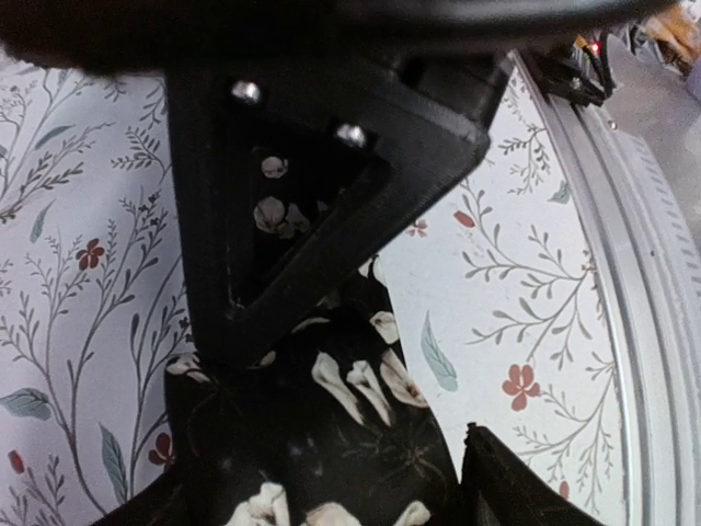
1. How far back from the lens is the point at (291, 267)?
82 millimeters
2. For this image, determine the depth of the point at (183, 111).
63 millimeters
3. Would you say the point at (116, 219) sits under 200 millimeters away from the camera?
yep
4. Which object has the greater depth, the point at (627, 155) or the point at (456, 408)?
the point at (627, 155)
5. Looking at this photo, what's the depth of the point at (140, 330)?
121 millimeters
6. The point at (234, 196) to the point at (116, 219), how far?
95 millimeters
